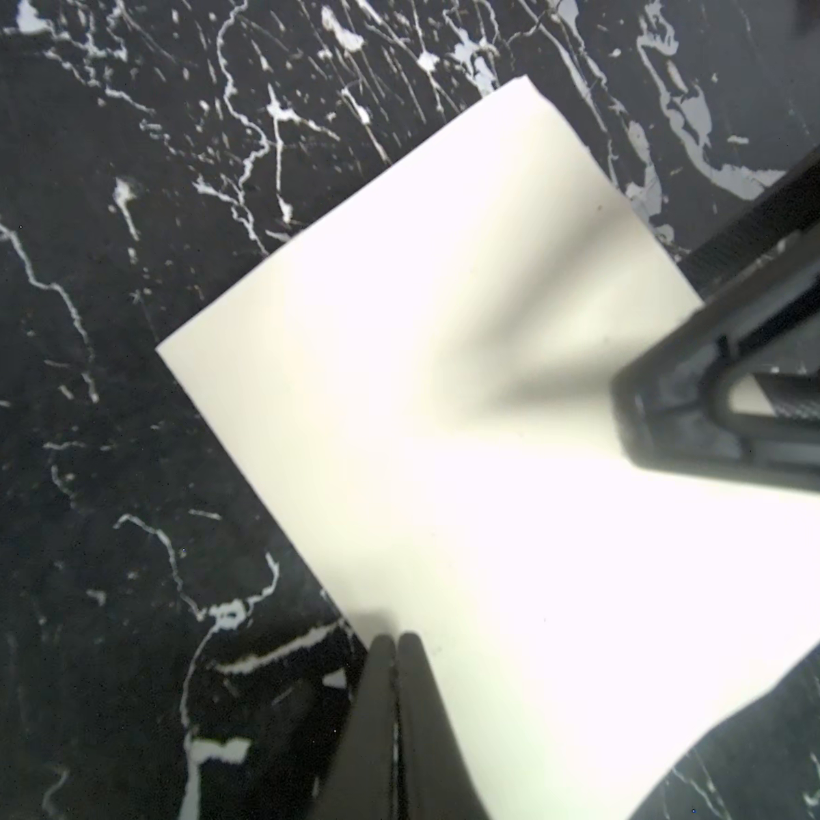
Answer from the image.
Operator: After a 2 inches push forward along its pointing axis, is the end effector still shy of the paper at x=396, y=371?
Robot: Nope.
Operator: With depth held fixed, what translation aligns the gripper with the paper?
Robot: Left: 0.0 inches and up: 1.7 inches.
